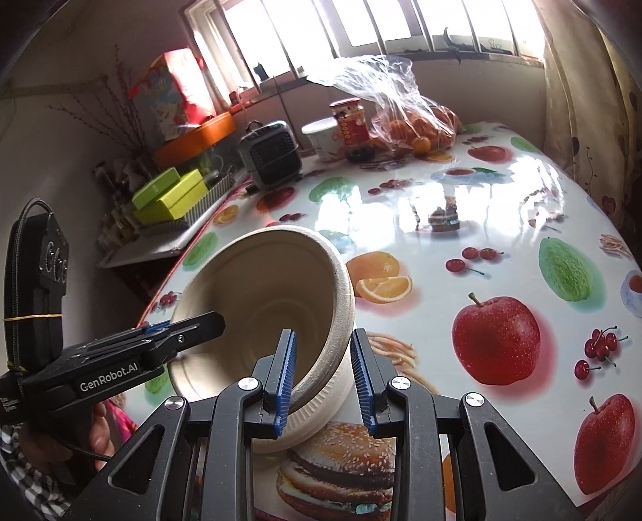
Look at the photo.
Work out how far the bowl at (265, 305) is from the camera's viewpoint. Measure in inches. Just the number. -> 7.2
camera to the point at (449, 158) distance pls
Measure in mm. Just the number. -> 382
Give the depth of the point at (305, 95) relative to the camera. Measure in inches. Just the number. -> 24.3
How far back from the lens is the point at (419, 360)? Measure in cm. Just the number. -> 17.3
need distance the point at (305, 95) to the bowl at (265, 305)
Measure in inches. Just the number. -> 28.2
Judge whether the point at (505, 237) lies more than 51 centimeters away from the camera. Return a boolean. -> False
